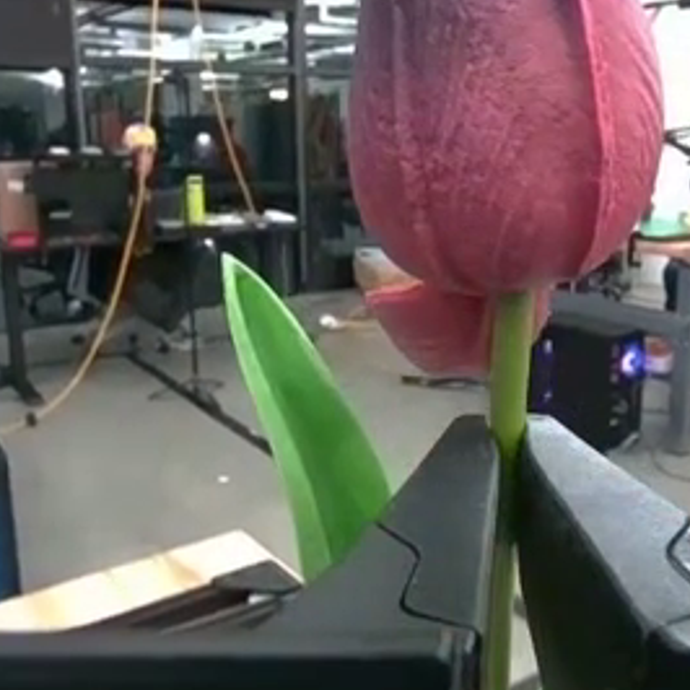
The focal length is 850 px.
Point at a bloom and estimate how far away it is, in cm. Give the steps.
Pixel: (504, 68)
Endpoints: (348, 115), (662, 115)
Apparent size = 662 - 348 = 314 px
True size: about 3.7 cm
Depth = focal length * true size / apparent size = 850 * 3.7 / 314 = 10.0 cm
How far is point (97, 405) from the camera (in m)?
4.03
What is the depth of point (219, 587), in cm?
74.2
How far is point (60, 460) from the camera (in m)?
3.37
